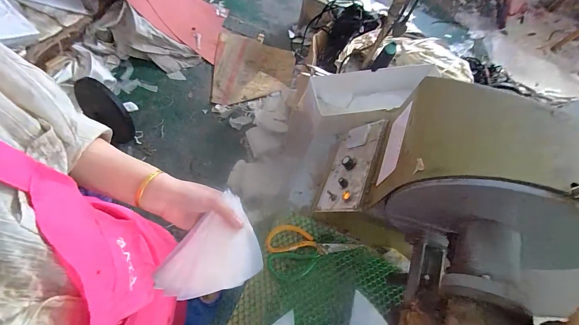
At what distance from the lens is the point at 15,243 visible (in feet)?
0.624

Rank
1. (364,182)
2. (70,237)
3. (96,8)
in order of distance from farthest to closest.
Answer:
1. (96,8)
2. (364,182)
3. (70,237)

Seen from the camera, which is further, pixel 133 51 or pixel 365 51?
pixel 133 51

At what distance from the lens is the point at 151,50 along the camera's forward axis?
5.775 feet

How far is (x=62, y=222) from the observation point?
23.8 cm

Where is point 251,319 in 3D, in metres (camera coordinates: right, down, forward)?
(-0.071, 0.293, 0.523)

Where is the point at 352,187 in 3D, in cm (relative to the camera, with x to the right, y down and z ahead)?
(12.1, 4.8, 54.0)

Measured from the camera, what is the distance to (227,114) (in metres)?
1.675

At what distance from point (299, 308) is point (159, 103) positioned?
1.530m

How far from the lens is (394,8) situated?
676 millimetres

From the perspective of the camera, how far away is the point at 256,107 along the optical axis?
1.663 metres

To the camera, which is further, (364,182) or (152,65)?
(152,65)

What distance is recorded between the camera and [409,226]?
1.425ft

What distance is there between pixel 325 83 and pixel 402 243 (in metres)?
0.437

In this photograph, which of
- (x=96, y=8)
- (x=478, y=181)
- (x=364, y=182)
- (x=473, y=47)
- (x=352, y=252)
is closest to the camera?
(x=478, y=181)

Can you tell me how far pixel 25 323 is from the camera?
0.180m

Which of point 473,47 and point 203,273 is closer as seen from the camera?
point 203,273

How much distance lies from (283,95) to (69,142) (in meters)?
1.527

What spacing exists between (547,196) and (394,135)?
26.1 centimetres

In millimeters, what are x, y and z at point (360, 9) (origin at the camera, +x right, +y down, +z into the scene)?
(379, -810, 1490)

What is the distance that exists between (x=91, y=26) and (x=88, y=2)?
0.127m

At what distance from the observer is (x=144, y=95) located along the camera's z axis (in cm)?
168.2

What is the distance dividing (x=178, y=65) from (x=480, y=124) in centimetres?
182.8
